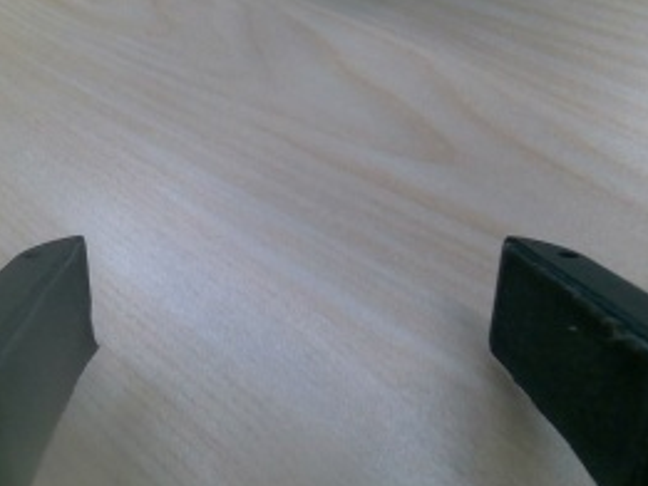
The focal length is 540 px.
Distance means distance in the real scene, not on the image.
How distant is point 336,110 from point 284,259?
0.048 m

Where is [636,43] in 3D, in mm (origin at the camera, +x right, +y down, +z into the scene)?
(88, -57, 166)

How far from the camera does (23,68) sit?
0.525 feet

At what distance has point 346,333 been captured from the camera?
0.124 m

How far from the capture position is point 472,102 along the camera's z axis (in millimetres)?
154

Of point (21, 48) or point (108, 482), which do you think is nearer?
point (108, 482)

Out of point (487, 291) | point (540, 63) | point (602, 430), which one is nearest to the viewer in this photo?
point (602, 430)

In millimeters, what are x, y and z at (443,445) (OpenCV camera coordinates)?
(23, 40, 113)

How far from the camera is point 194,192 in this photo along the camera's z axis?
14.1 centimetres

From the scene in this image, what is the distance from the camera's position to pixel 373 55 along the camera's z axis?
0.162 meters

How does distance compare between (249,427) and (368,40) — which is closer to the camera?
(249,427)

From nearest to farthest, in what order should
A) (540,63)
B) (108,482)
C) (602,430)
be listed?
1. (602,430)
2. (108,482)
3. (540,63)

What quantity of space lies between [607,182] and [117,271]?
12.3cm

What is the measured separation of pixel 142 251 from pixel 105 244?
0.035 ft

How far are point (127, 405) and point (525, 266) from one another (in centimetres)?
8.5

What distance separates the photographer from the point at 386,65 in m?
0.160

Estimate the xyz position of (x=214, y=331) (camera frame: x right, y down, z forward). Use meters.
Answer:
(-0.025, 0.020, 0.123)

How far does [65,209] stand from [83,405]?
53 millimetres

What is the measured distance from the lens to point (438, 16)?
0.171 m

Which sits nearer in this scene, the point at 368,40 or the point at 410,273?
the point at 410,273

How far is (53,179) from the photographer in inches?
5.57

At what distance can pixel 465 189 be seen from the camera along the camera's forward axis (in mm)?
142

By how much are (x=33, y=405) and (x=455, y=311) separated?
9.0 centimetres
